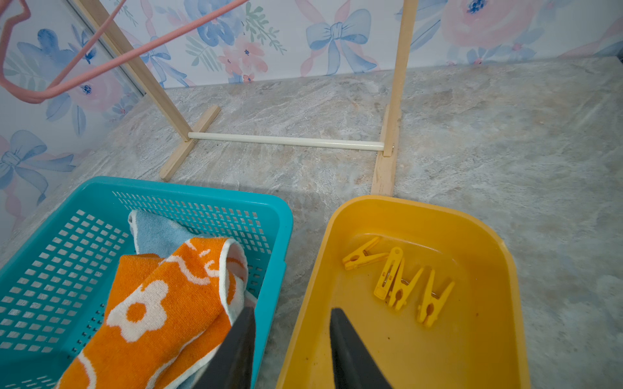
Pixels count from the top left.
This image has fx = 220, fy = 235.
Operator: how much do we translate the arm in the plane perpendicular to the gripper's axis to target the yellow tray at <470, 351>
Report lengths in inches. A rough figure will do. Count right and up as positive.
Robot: [+6, -5]
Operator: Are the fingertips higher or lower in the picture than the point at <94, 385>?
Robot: higher
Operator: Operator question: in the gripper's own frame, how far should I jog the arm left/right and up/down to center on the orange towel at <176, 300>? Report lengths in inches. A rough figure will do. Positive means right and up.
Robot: [-5, -4]
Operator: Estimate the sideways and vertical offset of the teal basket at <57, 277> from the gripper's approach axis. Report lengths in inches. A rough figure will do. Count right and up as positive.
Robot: [-14, -6]
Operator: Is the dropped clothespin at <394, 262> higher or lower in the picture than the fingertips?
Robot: higher
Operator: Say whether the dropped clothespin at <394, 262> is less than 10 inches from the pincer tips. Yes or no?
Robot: yes
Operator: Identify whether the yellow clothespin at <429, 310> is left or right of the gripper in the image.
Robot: right
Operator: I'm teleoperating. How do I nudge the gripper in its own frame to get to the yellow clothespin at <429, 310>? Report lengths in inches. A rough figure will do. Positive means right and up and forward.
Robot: [+5, -5, +4]
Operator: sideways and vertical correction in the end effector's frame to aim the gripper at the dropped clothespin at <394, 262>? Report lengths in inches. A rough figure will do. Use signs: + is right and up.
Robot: [+4, -3]
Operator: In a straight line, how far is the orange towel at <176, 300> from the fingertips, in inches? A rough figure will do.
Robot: 7
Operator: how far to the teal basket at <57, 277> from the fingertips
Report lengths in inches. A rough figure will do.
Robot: 16
